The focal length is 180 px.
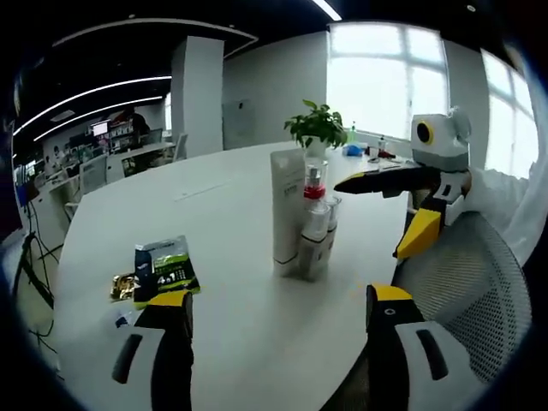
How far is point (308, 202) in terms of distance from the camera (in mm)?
236

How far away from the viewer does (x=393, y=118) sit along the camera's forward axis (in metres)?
1.841

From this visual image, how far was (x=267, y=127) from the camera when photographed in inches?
120.20

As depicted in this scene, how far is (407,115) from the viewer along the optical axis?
1.695 metres

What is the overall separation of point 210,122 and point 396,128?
2911mm

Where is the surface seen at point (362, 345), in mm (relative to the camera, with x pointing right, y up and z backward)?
(104, -173, -156)

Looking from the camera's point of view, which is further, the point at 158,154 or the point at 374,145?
the point at 158,154

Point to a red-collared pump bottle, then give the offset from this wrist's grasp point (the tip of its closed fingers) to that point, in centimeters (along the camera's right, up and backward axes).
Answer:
[315, 184], offset (5.4, 7.9, -12.2)

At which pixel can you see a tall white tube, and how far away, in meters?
(288,210), 0.216 meters

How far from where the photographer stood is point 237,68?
297.8cm

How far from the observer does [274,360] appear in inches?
5.88

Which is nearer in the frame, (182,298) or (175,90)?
(182,298)

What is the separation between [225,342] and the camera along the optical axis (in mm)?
166

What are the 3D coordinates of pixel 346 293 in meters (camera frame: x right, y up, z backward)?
(0.102, -0.131, -0.235)

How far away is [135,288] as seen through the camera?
205 mm

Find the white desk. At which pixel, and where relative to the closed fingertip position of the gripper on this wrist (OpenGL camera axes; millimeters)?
(214, 214), offset (-157, 28, -311)

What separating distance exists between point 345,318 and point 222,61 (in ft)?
11.968

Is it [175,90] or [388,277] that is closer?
[388,277]

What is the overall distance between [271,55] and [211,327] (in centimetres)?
365.2

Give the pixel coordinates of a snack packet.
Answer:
(164, 267)

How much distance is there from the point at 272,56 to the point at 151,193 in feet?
10.738
